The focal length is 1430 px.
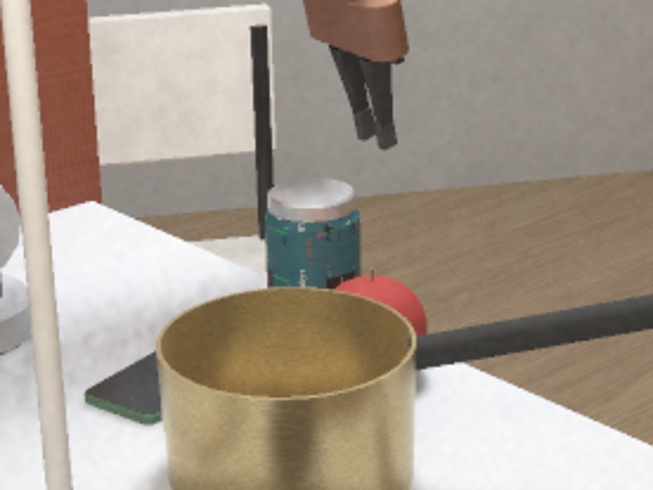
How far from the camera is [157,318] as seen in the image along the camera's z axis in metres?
1.208

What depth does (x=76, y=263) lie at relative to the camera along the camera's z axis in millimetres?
1325

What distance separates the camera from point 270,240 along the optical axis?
1137mm

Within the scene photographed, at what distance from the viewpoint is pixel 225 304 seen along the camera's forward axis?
3.314ft

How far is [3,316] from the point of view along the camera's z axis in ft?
3.729

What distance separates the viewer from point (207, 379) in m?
1.016

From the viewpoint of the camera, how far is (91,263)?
132.5 centimetres

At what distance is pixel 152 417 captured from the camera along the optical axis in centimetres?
103.3

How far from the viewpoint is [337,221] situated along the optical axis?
1123 mm
